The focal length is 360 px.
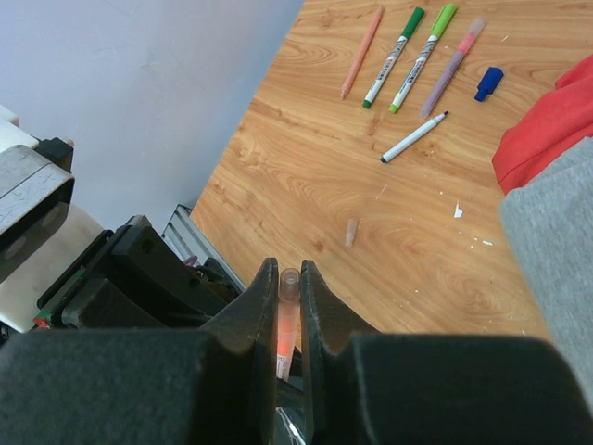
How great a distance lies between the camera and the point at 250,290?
108 millimetres

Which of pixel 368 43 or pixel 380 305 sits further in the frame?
pixel 368 43

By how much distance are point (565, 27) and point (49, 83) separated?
681 millimetres

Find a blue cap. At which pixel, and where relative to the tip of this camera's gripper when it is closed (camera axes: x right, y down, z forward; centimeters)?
[487,82], offset (20.0, -15.7, 20.7)

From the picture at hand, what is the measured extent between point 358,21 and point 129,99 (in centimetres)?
41.0

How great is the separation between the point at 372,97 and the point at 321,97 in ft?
0.352

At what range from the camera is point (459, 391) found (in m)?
0.031

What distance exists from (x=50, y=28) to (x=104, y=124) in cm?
15.5

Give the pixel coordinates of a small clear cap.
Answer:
[350,232]

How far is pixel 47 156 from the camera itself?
14.6cm

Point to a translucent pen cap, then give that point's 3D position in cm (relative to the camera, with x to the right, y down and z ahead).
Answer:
(288, 283), at (-0.2, 2.3, 13.2)

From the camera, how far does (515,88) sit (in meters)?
0.346

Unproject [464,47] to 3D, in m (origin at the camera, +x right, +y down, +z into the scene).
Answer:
(0.187, -0.189, 0.390)

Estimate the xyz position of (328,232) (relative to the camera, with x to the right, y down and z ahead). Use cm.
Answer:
(4.4, 1.5, 45.6)

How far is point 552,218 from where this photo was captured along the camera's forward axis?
0.261m

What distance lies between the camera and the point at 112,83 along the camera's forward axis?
611 mm

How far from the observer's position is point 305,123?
1.831 ft

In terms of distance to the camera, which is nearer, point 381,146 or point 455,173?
point 455,173

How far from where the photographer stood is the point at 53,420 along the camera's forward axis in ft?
0.096

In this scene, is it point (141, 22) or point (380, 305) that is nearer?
point (380, 305)
